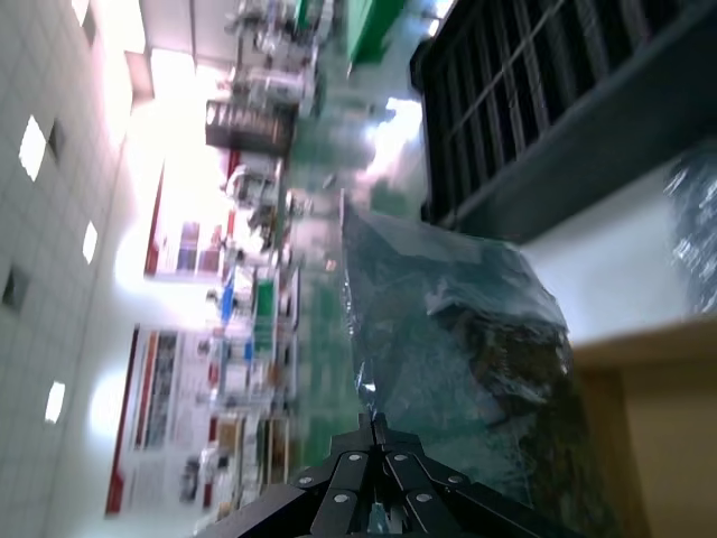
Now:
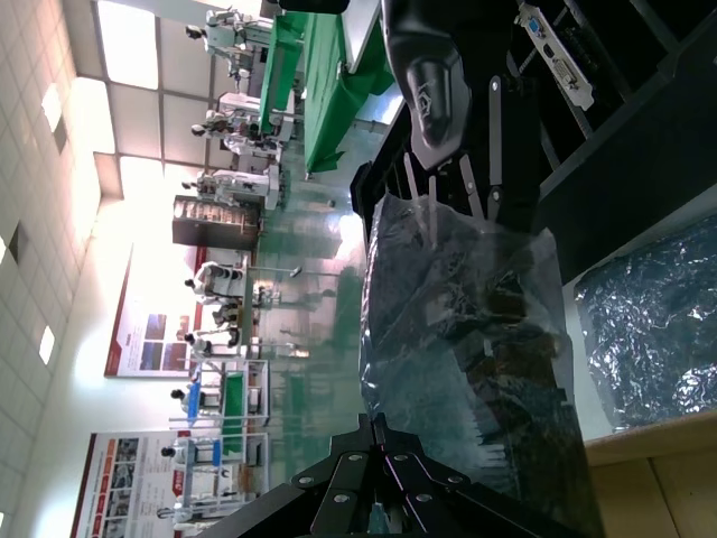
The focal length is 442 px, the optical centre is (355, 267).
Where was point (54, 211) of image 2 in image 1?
[88, 109]
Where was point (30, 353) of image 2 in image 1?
[75, 250]
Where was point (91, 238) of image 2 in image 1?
[125, 139]
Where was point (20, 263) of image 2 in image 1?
[60, 161]
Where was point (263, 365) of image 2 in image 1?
[294, 273]
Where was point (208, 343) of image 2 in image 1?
[240, 251]
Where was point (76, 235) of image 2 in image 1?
[111, 136]
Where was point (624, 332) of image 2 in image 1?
out of view
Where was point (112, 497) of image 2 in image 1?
[155, 382]
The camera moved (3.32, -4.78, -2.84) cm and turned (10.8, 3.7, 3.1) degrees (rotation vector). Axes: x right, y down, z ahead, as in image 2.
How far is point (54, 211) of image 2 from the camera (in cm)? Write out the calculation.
Same point in image 1: (88, 109)
Lens distortion: small
Without the rotation = (88, 109) rotated by (-10.8, -3.7, -3.1) degrees = (55, 209)
Parallax in y = 209 - 211 = -2 px, too small to triangulate
Depth ≈ 610.2 cm
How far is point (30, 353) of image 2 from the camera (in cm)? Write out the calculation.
Same point in image 1: (75, 250)
Lens distortion: small
Without the rotation = (75, 250) rotated by (-10.8, -3.7, -3.1) degrees = (31, 352)
Parallax in x = 31 - 30 = 1 px, too small to triangulate
Depth ≈ 571.4 cm
